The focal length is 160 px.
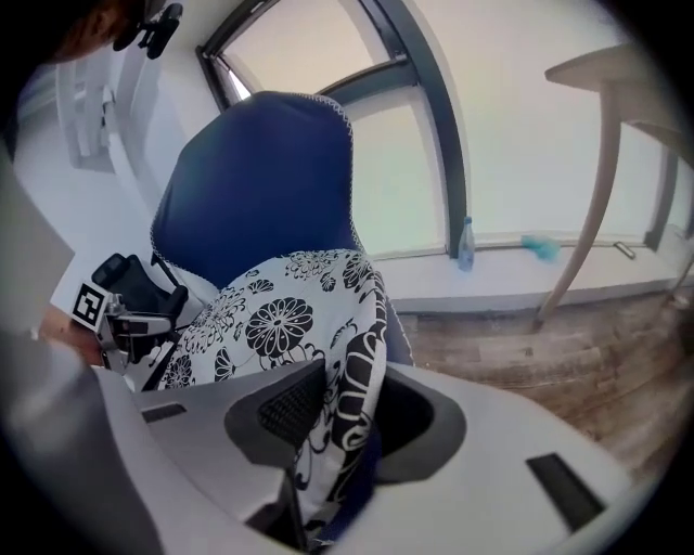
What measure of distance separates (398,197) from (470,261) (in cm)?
41.2

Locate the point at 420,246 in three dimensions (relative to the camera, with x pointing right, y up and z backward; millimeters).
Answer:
(371, 147, -795)

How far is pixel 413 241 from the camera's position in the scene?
2.591 ft

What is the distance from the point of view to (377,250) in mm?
904

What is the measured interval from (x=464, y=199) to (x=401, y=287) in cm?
45.2

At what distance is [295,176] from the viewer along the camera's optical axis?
0.241m

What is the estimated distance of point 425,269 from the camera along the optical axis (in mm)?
707

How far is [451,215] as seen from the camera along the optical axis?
1.982 ft

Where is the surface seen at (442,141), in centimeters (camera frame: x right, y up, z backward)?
(34.1, 48.0, -44.1)

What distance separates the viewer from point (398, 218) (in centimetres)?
74.2

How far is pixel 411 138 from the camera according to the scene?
499mm

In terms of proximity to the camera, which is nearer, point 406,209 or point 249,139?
point 249,139

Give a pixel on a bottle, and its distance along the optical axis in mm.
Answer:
(465, 241), 554 mm

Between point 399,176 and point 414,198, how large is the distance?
120 mm

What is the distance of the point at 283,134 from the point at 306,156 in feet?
0.188

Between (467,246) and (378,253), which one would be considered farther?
(378,253)

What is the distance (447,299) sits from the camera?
553mm

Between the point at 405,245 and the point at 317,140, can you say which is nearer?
the point at 317,140
